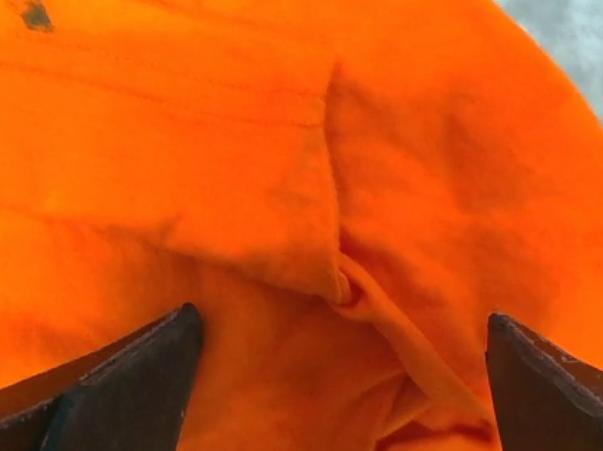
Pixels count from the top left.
Along the tool axis, the orange cloth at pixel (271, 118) sits beyond the tool tip by 38 millimeters.
Relative to the end effector, the orange cloth falls on the left.
